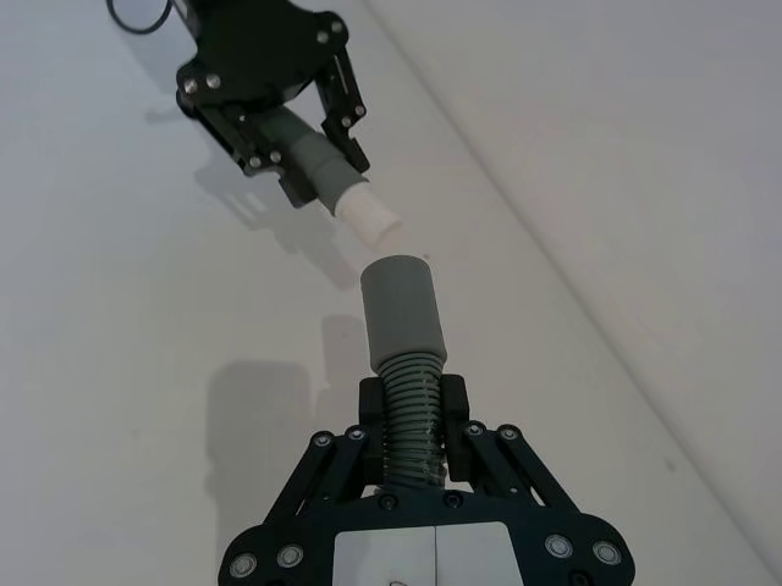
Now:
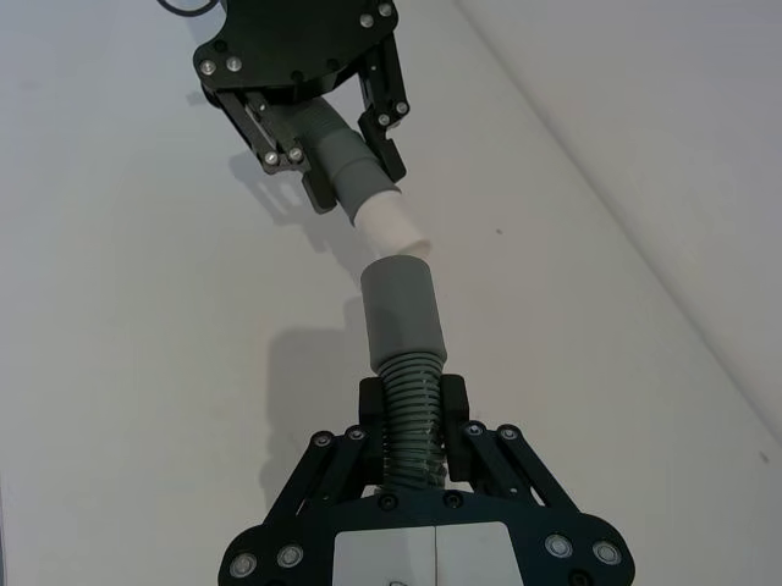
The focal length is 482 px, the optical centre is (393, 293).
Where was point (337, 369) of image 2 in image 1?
[249, 395]
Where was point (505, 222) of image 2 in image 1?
[417, 250]
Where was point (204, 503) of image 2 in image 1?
[101, 542]
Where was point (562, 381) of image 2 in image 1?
[473, 399]
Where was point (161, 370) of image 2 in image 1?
[57, 404]
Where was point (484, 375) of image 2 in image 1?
hidden
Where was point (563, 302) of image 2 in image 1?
[474, 324]
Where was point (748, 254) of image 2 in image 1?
[639, 277]
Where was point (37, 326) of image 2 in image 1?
out of view
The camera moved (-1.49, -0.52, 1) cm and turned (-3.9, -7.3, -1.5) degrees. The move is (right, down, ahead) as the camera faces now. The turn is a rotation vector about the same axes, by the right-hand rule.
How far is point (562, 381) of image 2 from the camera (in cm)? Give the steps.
Same point in image 1: (473, 399)
Lens distortion: small
Corrected for the turn = (473, 399) rotated by (3.9, 7.3, 1.5) degrees = (534, 371)
Parallax in x = 534 − 562 = -28 px
Pixels from centre = 534 − 393 = 141 px
Depth = (focal length × move right − pixels from centre × move ahead) ÷ parallax = (482 × (-1.49) − 141 × 1) ÷ (-28) = (-718.18 − 141) ÷ (-28) = -859.18 ÷ (-28) = 30.7 cm
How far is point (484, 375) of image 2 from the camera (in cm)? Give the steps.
Same point in image 1: hidden, so can't triangulate
Estimated depth ≈ 28.8 cm
